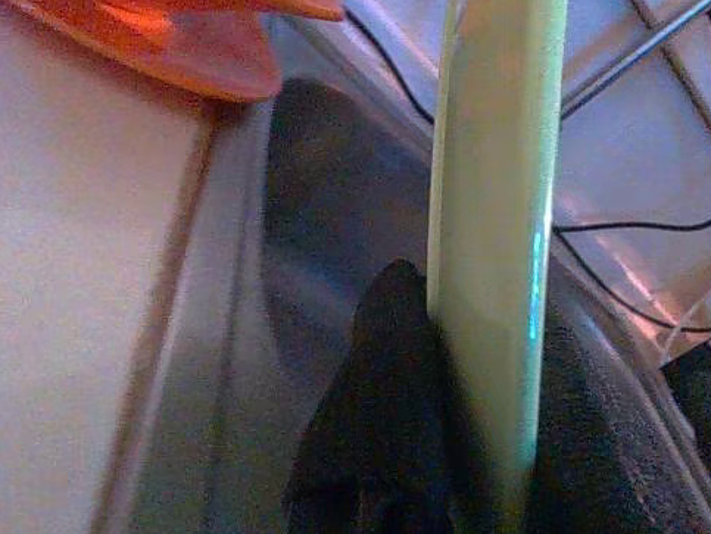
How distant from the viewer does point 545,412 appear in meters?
0.062

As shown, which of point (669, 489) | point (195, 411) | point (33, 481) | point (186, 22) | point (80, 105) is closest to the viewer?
point (669, 489)

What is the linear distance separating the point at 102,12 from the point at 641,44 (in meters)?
0.423

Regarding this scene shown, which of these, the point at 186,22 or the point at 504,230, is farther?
the point at 186,22

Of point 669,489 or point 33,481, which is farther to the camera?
point 33,481

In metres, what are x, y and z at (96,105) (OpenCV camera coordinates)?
(-0.082, -0.051, 0.194)

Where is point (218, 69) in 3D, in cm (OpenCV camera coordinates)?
(-5.7, -8.2, 25.2)

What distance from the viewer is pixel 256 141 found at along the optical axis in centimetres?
26.4

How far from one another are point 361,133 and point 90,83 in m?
0.217

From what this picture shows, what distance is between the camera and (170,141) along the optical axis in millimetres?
213

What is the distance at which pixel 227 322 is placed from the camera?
0.580 ft

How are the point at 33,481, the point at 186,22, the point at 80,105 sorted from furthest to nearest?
the point at 186,22, the point at 80,105, the point at 33,481

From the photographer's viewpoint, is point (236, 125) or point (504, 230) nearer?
point (504, 230)

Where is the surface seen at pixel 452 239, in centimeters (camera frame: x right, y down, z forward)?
(1.2, -0.3, 7.1)

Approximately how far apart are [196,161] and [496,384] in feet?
0.587

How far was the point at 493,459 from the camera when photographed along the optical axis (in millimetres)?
63

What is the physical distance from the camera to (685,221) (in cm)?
67.3

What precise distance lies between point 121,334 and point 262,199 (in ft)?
0.339

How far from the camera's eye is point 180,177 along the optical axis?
0.205 meters

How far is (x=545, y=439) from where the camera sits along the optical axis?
0.060 m

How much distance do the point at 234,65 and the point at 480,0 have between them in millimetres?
217

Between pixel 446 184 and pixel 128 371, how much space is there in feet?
0.327

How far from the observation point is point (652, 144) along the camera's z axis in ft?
1.962
